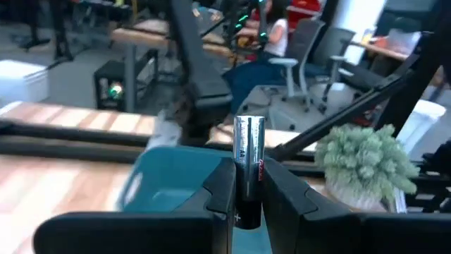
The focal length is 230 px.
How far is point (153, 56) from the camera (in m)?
2.650
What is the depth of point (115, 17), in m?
3.551
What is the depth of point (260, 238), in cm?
31.6
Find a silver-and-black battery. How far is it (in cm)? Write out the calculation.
Pixel: (248, 124)
Edge pixels: (247, 229), (249, 116)
Size in the image = √((249 - 247)² + (229 - 116)²) = 113 px
Physical size ≈ 4.7 cm
Depth = focal length × physical size / size in the image = 230 × 4.7 / 113 = 9.6 cm
